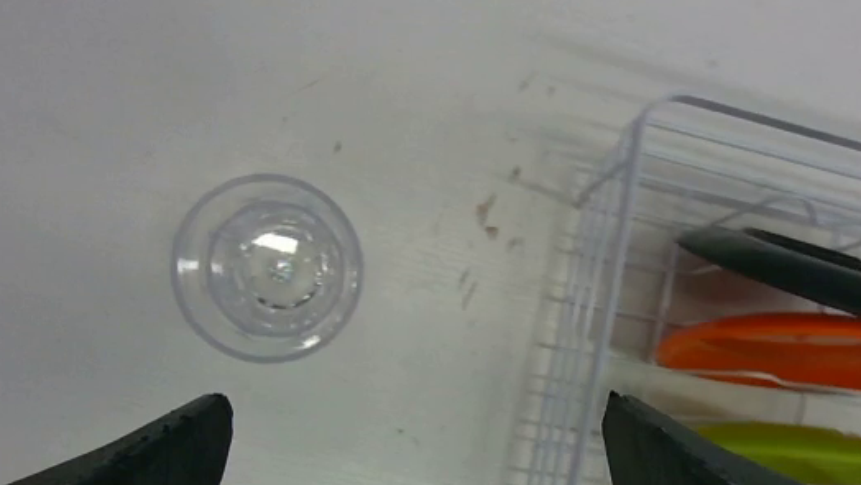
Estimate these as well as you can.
Using the wrist camera's axes, express the position of the dish rack seen at [695, 161] relative to the orange plate seen at [832, 351] as left/right, up/down and forward/back distances. Use inches.

1.2 to the left / 4.6 up / 3.7 forward

Is the dish rack seen at [695, 161] sitting left or right of the black plate seen at [827, 277] in the photo?

left

Would the gripper have to move left to line up with the lime green plate seen at [814, 454]? Answer yes or no.

no

